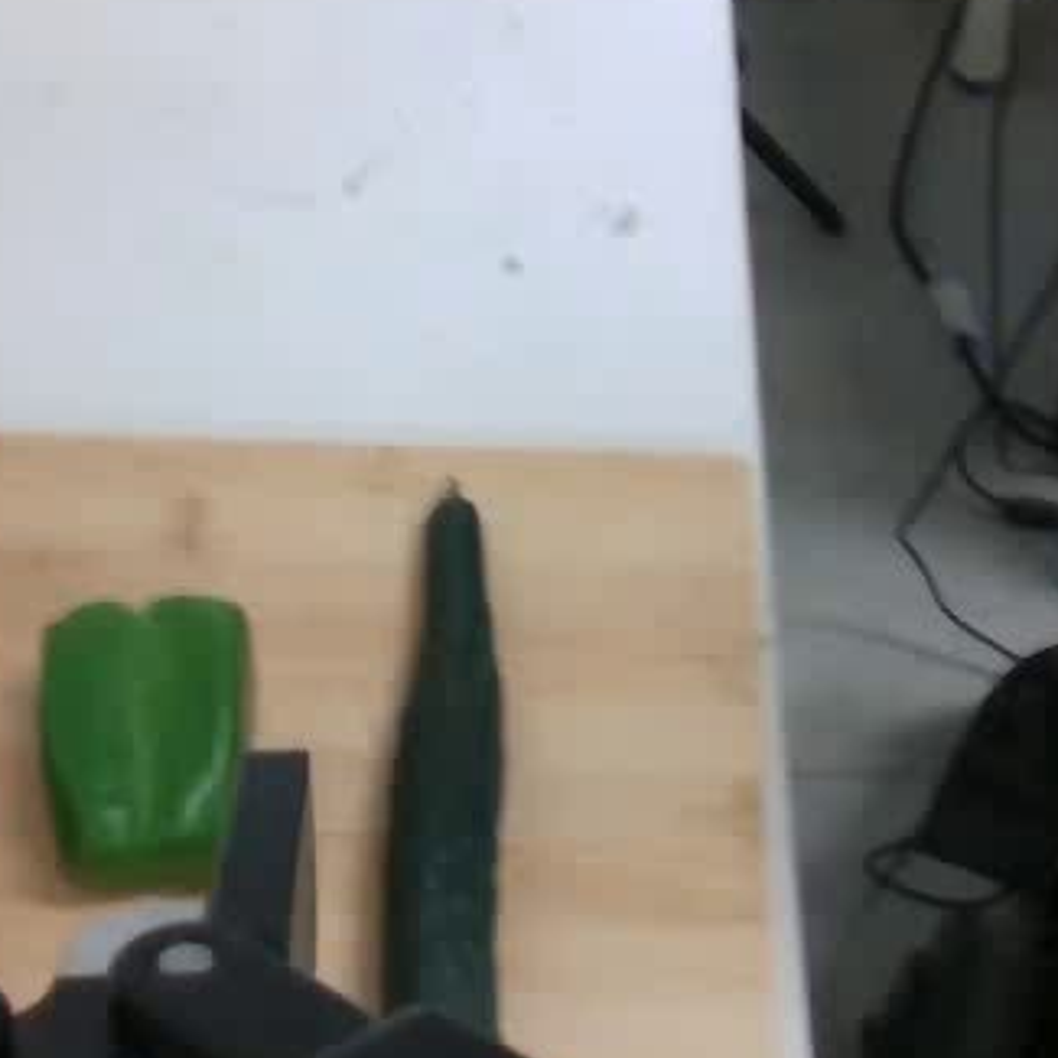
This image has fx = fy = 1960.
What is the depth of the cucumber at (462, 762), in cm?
58.3
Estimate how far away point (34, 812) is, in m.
0.60
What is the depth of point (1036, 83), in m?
1.55
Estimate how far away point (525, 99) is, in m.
0.75
